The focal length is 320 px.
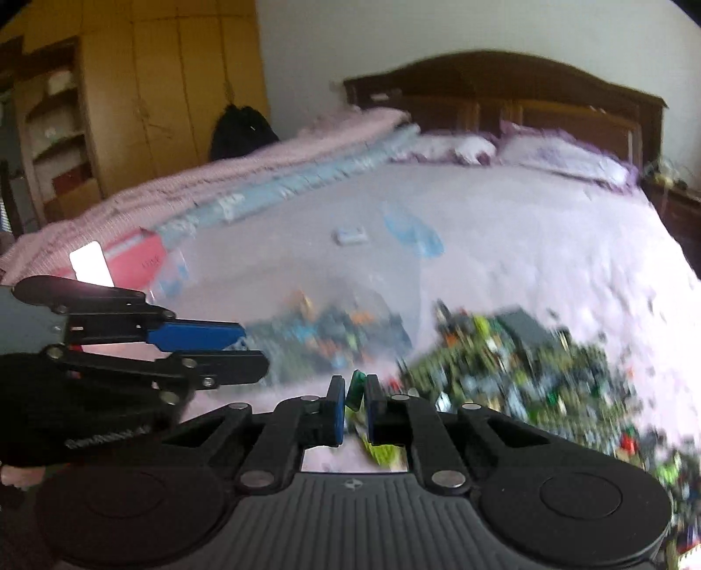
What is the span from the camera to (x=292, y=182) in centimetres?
112.6

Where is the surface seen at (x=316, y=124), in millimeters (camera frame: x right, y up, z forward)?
(-253, 1196, 1913)

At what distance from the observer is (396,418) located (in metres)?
0.10

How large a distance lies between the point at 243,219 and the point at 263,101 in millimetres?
2209

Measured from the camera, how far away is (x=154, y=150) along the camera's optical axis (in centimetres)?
183.9

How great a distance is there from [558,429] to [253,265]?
575mm

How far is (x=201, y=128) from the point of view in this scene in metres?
2.08

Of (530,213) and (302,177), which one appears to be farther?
(302,177)

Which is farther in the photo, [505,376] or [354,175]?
[354,175]

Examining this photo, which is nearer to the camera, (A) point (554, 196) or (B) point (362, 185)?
(A) point (554, 196)

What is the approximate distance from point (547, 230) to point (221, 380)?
744mm

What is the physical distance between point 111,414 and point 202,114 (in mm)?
2721

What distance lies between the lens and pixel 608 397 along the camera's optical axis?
0.850 ft

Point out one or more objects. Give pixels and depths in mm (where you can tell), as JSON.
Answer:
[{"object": "red box", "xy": [132, 258], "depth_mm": 571}, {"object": "small translucent green brick", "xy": [355, 386]}, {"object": "clear plastic bin", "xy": [245, 280]}]

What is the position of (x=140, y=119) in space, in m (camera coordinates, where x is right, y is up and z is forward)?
(-1.520, 1.323, 1.666)

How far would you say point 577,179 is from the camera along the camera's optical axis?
3.571ft

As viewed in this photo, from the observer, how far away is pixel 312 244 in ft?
2.22

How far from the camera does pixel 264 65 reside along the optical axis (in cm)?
225.7
